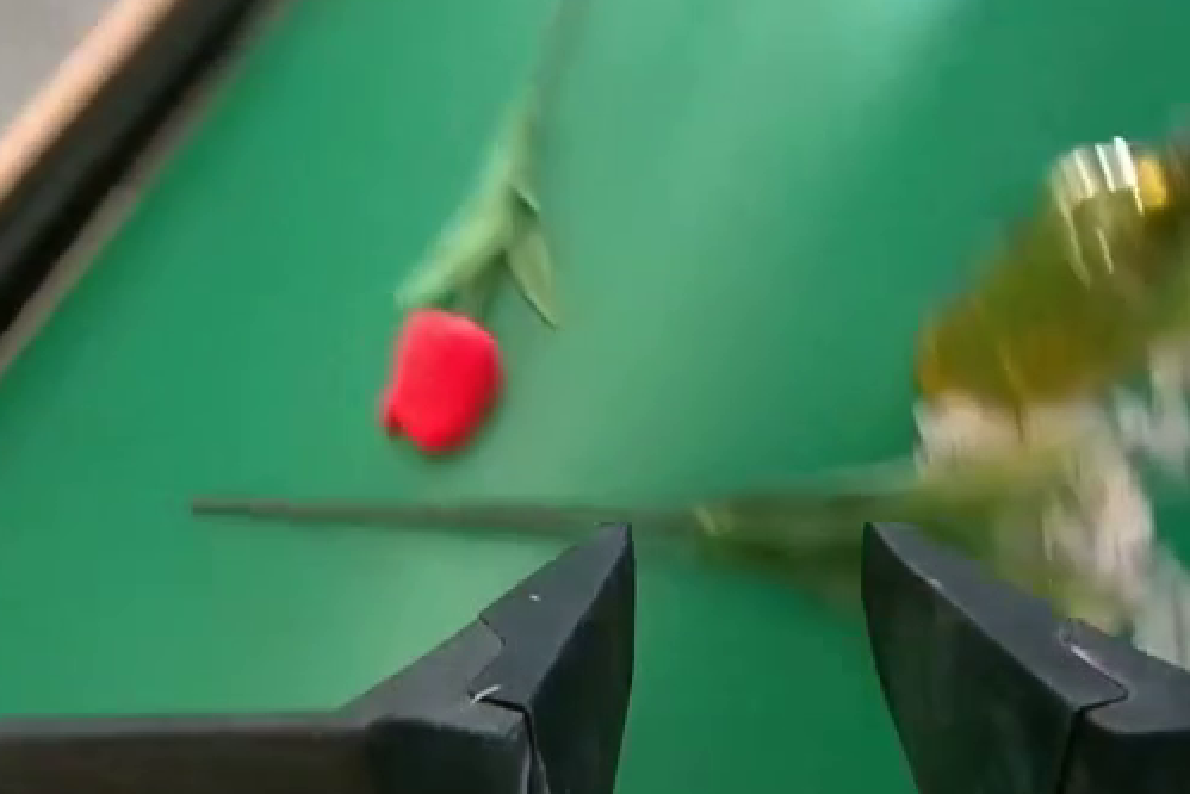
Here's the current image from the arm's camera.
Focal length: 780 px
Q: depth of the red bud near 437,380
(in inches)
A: 10.0 in
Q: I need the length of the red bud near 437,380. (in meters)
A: 0.048 m
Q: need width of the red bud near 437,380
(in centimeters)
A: 3.4 cm
